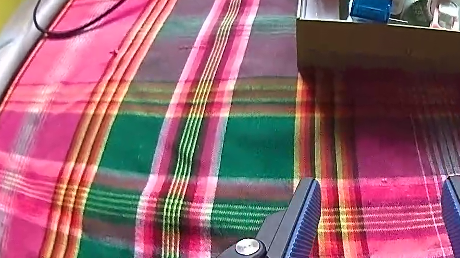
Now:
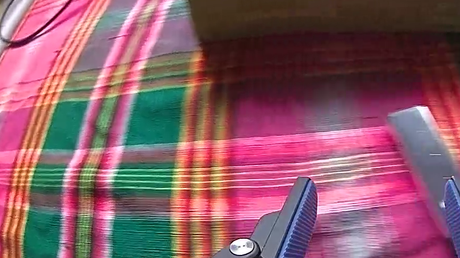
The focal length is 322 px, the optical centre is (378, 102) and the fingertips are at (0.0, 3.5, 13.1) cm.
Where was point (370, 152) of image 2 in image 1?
out of view
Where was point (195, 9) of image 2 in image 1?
[300, 32]
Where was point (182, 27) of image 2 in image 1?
[272, 47]
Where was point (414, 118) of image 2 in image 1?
out of view
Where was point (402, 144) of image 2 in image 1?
out of view
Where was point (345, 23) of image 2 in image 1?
[446, 64]
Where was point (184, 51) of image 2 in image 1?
[281, 75]
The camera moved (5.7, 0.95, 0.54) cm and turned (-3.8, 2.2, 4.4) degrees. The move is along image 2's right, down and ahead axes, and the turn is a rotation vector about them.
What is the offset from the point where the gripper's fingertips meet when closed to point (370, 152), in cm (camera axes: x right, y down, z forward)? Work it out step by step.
Same point in image 1: out of view, so can't triangulate
Estimated depth ~ 15.3 cm
Right of the camera = (x - centre x) * depth / focal length = (370 - 378) * 15.3 / 322 = -0.4 cm
Down from the camera = (y - centre y) * depth / focal length = (152 - 102) * 15.3 / 322 = 2.4 cm
Offset = (right, down, depth) - fingertips = (-0.4, 2.4, 15.3) - (0.0, 3.5, 13.1) = (-0.4, -1.1, 2.2) cm
Is that point where the fingertips would close? no
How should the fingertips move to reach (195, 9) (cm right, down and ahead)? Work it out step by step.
Same point in image 1: (300, 32)
Lens distortion: too large to triangulate
Estimated depth ~ 16.0 cm
Right of the camera ~ -10.7 cm
Down from the camera ~ -5.5 cm
Offset = (right, down, depth) - fingertips = (-10.7, -5.5, 16.0) - (0.0, 3.5, 13.1) = (-10.7, -9.0, 2.9) cm
Is that point where the fingertips would close? no
